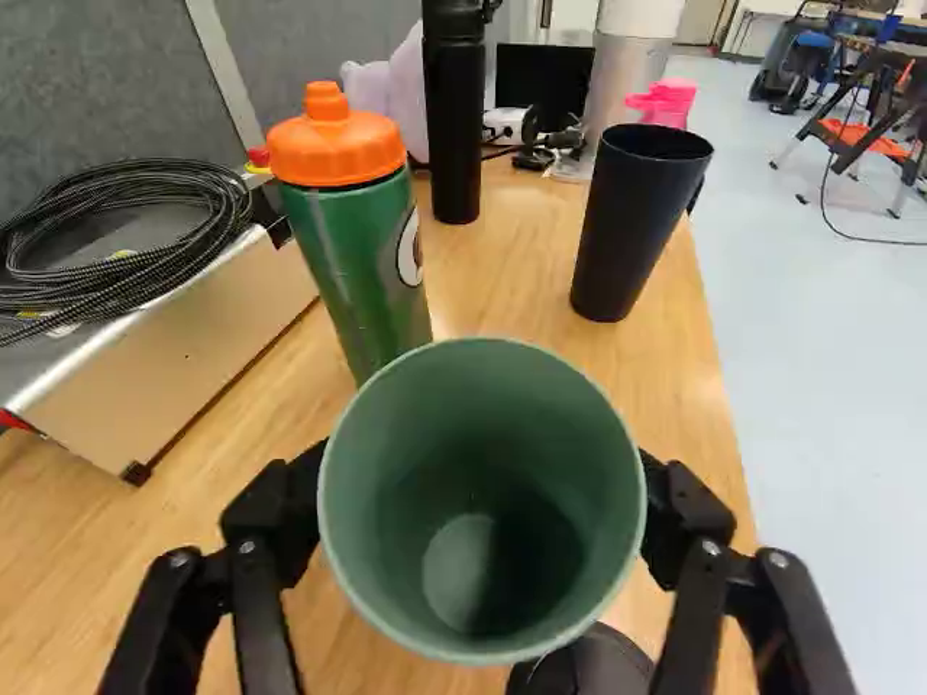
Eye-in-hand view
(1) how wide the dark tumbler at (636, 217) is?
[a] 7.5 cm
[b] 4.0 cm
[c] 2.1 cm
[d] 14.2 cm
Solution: a
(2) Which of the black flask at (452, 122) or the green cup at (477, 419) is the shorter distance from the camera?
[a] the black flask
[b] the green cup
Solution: b
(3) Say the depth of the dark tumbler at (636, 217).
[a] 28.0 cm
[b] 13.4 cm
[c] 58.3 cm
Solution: a
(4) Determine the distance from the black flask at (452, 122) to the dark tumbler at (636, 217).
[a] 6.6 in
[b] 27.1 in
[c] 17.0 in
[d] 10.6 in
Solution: d
